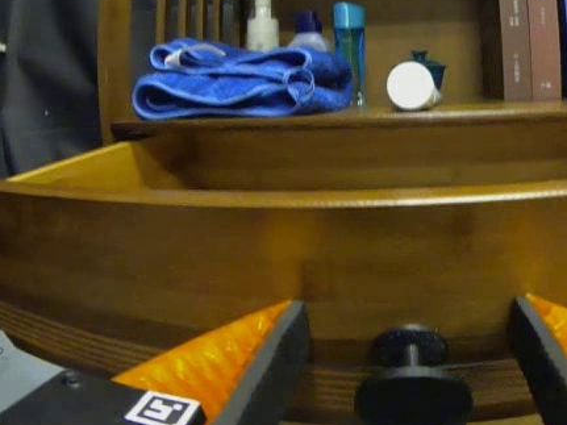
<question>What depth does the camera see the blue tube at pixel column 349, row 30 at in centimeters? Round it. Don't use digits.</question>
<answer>Forty-eight centimetres</answer>
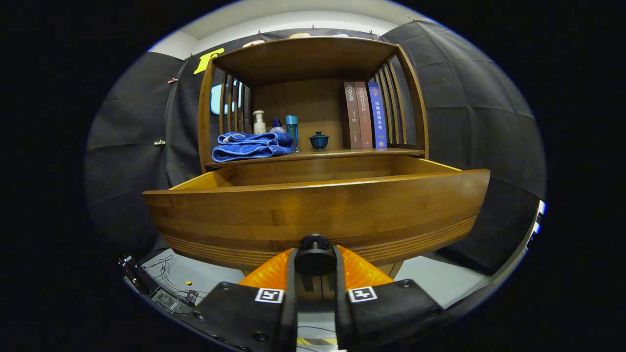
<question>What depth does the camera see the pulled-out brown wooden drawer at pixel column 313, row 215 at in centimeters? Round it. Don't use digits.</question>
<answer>Fourteen centimetres</answer>
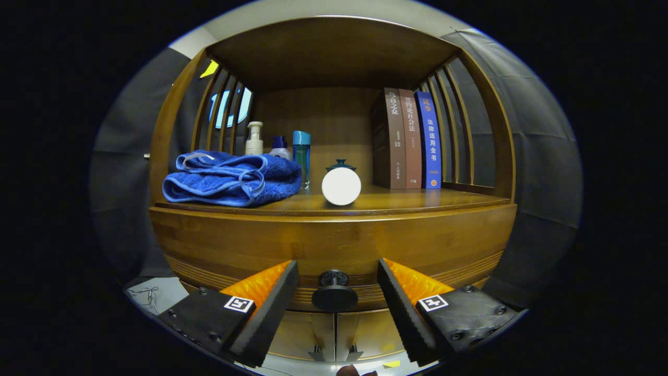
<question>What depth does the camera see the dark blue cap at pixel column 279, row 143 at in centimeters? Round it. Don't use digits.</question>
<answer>Thirty-seven centimetres</answer>
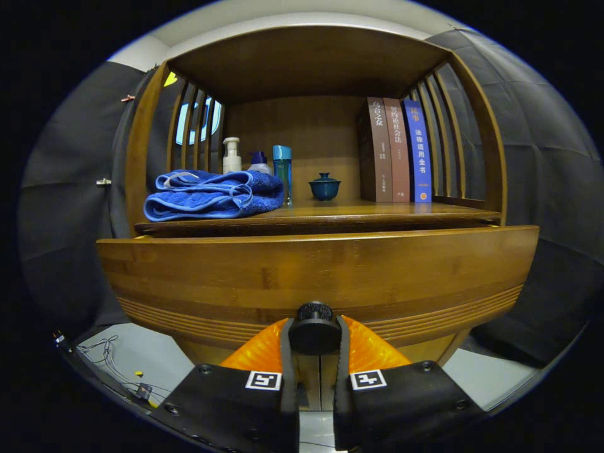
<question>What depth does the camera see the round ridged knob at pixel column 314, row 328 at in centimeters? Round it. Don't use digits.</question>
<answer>Twelve centimetres</answer>
